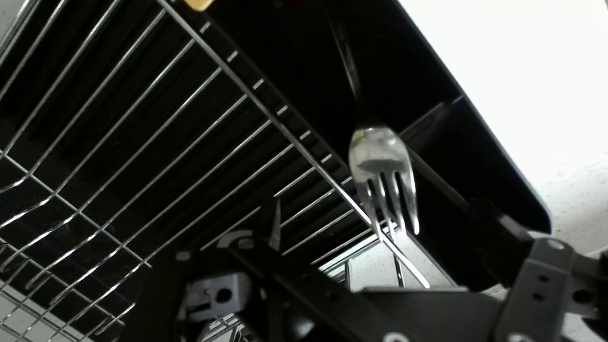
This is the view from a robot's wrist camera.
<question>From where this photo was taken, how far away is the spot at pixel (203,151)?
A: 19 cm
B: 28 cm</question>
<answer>B: 28 cm</answer>
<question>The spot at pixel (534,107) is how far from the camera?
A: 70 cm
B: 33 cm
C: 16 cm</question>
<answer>B: 33 cm</answer>
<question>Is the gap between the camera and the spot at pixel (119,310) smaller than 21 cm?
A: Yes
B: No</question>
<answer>B: No</answer>
